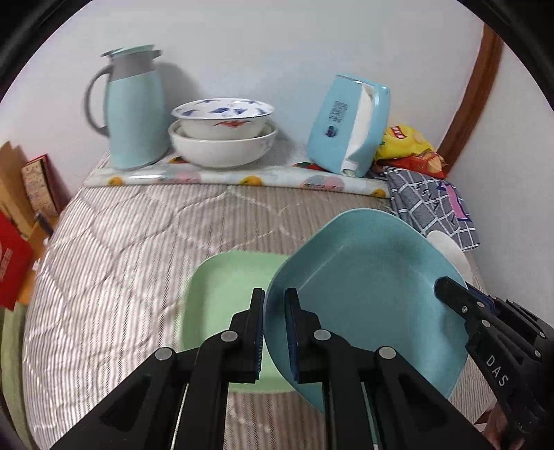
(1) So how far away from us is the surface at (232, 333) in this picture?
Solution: Approximately 78 mm.
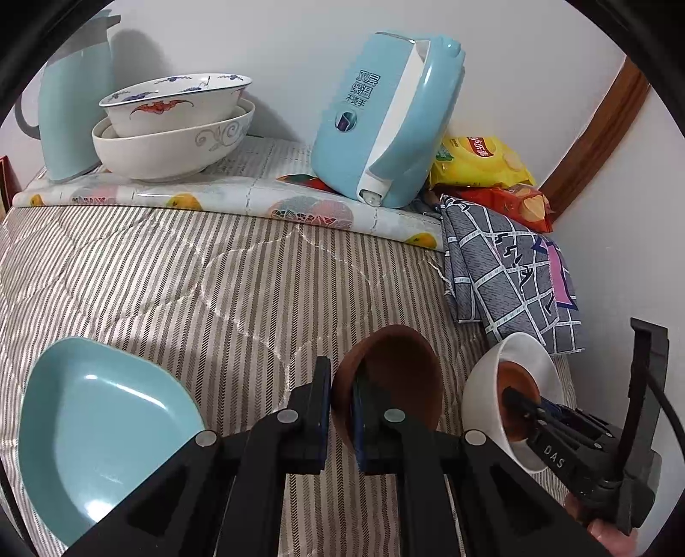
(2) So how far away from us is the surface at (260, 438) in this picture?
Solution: Approximately 64 mm.
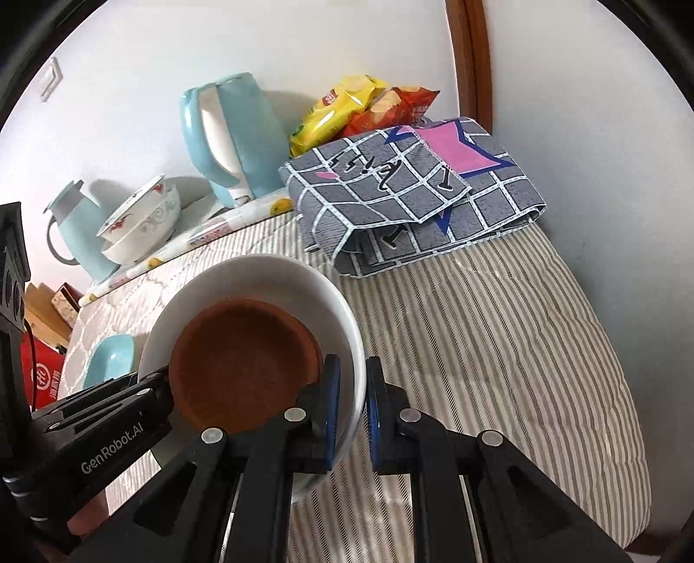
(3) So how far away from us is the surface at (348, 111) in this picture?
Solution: Approximately 321 mm.
